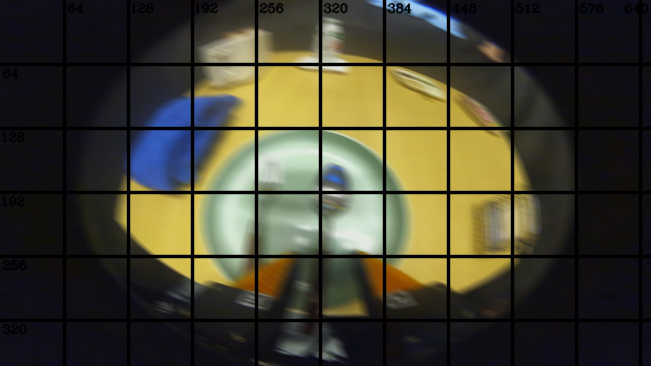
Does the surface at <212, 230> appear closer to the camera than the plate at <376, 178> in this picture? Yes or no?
Yes.
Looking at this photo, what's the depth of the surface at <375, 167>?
7.0 inches.
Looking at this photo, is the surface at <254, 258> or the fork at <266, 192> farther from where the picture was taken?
The fork at <266, 192>.
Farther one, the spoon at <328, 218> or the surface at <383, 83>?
The surface at <383, 83>.
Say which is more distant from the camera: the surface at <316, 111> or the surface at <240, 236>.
The surface at <316, 111>.
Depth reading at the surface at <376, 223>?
6.5 inches.
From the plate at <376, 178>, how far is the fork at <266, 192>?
4.8 inches.
